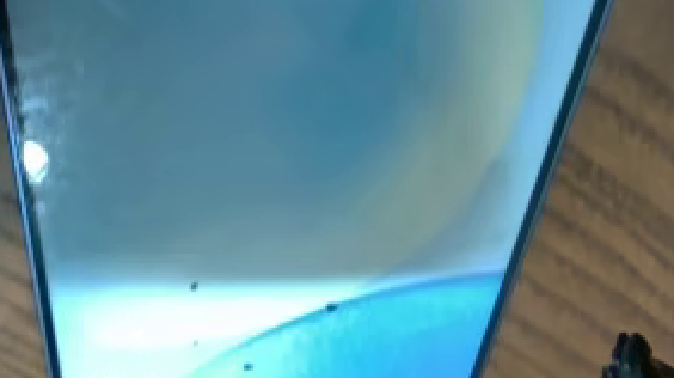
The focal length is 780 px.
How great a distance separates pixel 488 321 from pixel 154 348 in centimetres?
5.5

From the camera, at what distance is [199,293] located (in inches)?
4.71

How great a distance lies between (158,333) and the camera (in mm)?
124

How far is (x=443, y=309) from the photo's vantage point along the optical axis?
131mm

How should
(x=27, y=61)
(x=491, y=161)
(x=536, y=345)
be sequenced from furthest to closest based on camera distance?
(x=536, y=345) → (x=491, y=161) → (x=27, y=61)

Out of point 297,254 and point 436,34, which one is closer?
point 436,34

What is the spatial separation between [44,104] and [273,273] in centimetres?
4.4

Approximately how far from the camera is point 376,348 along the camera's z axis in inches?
5.32

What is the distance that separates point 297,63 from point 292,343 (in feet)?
0.18

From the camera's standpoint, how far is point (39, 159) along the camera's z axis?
9.9 cm

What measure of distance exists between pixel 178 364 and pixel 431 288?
43 millimetres

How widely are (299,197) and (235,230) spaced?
0.036ft

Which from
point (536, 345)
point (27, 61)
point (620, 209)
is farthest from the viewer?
point (536, 345)

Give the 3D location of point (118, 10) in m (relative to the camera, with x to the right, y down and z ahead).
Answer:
(-0.025, -0.021, 0.087)

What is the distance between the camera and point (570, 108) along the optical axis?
4.29 inches

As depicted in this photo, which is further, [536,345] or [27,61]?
[536,345]

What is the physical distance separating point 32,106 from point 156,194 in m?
0.02

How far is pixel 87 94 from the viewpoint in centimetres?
9.3

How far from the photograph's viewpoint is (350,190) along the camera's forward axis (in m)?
0.11

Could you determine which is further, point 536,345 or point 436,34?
point 536,345

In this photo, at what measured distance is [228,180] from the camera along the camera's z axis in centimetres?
10.6

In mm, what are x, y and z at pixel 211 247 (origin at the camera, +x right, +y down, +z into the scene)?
(-19, 9, 114)

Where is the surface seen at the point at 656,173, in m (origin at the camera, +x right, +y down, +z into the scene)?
(0.052, -0.003, 0.135)
